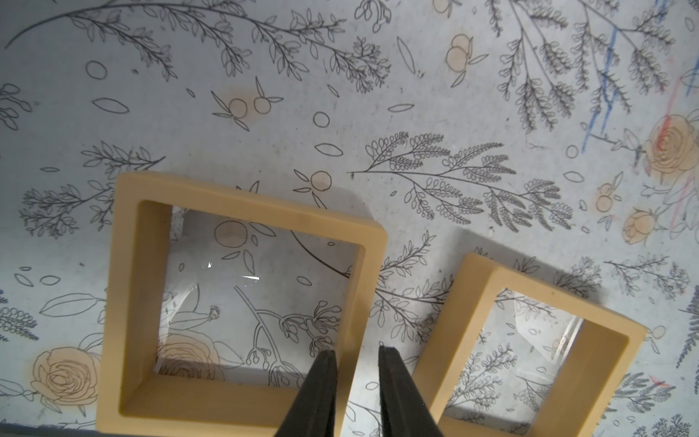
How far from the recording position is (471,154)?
0.354 ft

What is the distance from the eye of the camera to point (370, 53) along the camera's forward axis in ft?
0.32

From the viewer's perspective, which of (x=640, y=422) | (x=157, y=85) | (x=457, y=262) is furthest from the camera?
(x=640, y=422)

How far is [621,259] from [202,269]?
203mm

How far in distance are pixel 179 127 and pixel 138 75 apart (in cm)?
2.0

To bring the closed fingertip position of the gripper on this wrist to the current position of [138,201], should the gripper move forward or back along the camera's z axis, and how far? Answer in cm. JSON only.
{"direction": "back", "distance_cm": 1.9}

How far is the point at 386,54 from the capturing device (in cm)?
9.7

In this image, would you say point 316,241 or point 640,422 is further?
point 640,422

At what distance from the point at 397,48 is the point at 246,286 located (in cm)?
11.0

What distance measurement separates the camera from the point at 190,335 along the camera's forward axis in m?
0.10

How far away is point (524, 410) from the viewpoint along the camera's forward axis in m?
0.14

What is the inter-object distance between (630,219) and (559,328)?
6.2 centimetres

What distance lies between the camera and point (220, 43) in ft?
0.29

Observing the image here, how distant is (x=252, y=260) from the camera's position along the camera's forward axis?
103 mm

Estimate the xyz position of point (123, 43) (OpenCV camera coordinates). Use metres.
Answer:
(-0.081, -0.058, 0.086)

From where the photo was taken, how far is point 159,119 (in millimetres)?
91

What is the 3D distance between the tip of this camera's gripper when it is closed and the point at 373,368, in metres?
0.03

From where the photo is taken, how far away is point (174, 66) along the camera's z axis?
89 millimetres

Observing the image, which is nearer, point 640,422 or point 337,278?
point 337,278

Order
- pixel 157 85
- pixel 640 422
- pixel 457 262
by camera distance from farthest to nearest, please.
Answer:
pixel 640 422, pixel 457 262, pixel 157 85

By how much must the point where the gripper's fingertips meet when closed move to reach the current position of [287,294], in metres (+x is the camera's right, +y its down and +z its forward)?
(-0.029, -0.020, 0.012)

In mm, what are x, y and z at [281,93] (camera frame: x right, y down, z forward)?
(-28, -46, 94)

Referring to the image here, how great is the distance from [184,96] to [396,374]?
0.12 meters

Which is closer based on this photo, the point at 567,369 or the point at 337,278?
the point at 337,278

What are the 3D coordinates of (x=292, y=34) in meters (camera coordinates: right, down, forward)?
(-0.023, -0.065, 0.092)

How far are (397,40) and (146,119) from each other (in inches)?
3.91

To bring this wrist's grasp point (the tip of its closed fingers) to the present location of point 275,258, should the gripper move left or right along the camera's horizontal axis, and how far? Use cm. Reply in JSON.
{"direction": "left", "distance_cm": 3.3}
